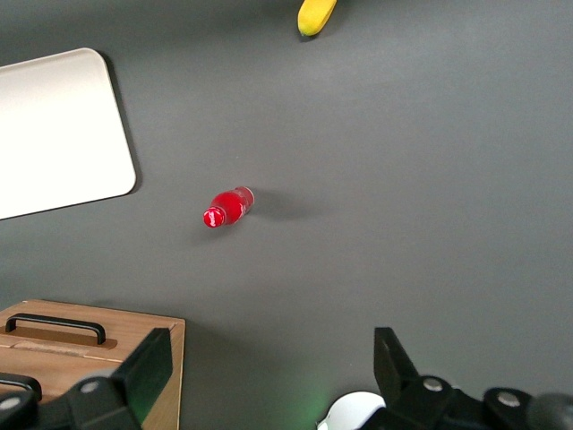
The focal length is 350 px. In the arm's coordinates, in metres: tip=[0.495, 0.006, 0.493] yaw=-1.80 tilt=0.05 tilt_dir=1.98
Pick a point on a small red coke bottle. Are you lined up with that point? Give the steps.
Small red coke bottle: at (234, 203)
Where the gripper would land: (297, 201)
Offset right in the picture ≈ -0.091 m
Offset up in the picture ≈ 0.014 m
Picture right, in the arm's axes = (cos(yaw), sin(yaw)) = (cos(-1.80), sin(-1.80)) = (-0.227, -0.974)
Picture up, in the arm's axes = (-sin(yaw), cos(yaw)) = (0.974, -0.227)
Move = offset right × picture right + offset up × picture up = -0.091 × (-0.227, -0.974) + 0.014 × (0.974, -0.227) = (0.034, 0.085) m
Goal = tip + move = (0.495, 0.006) + (0.034, 0.085) = (0.529, 0.091) m
Distance to move = √(0.034² + 0.085²) = 0.092 m
Lined up (within 0.02 m)? 0.092 ≥ 0.02, so no
